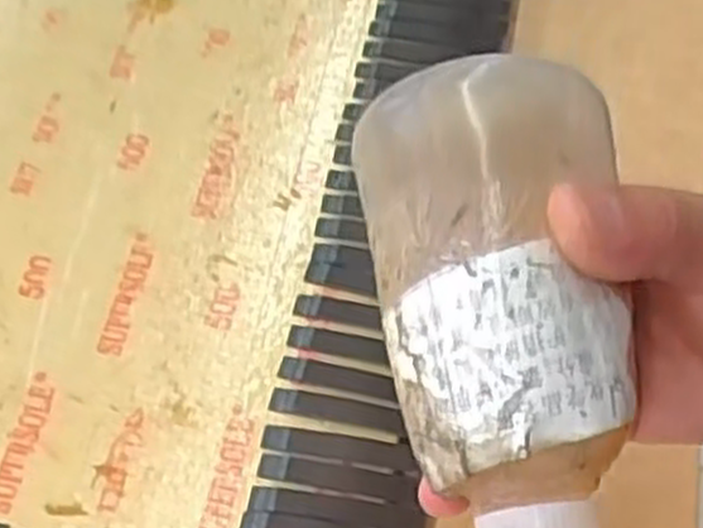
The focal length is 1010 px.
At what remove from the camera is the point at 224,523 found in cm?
33.5

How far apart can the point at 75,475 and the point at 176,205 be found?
117mm

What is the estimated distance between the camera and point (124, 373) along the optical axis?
1.204 ft

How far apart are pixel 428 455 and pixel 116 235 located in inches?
8.23

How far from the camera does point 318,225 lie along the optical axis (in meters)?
0.403

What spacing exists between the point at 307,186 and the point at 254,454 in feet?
0.386

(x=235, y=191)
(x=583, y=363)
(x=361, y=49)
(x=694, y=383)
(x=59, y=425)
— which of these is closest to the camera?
(x=583, y=363)

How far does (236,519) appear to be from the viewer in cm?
33.6

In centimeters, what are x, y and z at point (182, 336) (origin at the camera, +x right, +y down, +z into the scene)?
(-6.3, 2.7, 37.6)

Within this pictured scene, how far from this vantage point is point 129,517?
33.6cm

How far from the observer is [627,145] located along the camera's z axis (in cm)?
44.4

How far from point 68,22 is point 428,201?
285 millimetres

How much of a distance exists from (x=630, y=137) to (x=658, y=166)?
0.063 ft

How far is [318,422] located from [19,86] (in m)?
0.204

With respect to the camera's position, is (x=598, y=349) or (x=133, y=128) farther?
(x=133, y=128)

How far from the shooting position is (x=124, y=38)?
1.505ft

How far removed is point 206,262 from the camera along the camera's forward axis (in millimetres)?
393

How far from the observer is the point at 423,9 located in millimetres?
466

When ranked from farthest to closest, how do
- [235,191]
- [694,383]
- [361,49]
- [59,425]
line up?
1. [361,49]
2. [235,191]
3. [59,425]
4. [694,383]

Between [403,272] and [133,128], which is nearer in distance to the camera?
[403,272]

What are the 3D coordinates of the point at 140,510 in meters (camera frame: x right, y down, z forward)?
(-0.071, 0.083, 0.337)

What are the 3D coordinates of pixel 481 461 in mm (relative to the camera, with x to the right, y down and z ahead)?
(29, 44, 221)

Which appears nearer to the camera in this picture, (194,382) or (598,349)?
(598,349)
